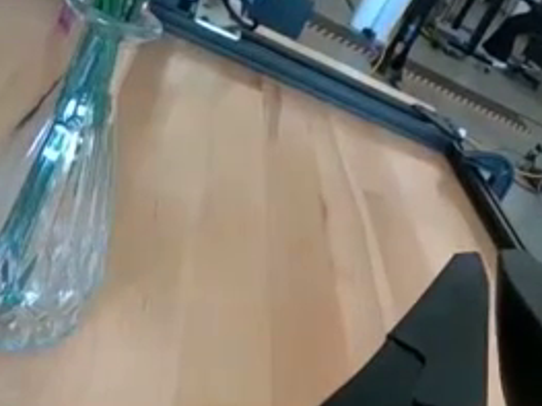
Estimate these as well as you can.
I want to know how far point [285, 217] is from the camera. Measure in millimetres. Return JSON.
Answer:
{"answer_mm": 493}
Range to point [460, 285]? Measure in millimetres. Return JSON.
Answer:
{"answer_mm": 86}
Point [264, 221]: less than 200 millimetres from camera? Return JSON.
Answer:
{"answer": false}
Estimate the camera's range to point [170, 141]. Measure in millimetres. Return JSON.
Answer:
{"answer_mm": 516}
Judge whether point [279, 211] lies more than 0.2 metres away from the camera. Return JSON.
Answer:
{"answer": true}
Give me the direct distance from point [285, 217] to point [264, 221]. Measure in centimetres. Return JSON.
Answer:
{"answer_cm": 2.4}
